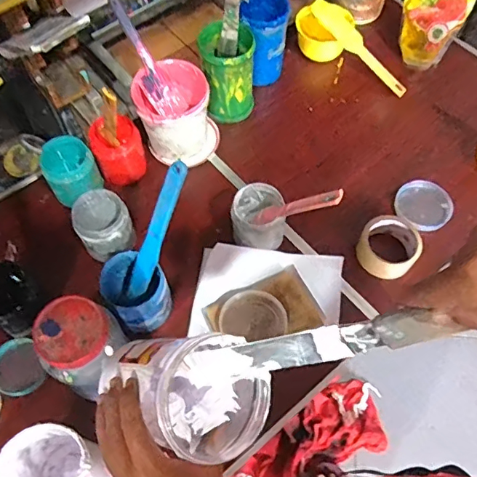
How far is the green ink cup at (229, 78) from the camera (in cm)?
87.8
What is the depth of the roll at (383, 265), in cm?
77.1
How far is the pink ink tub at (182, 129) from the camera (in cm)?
84.8
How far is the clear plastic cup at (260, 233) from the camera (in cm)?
76.5
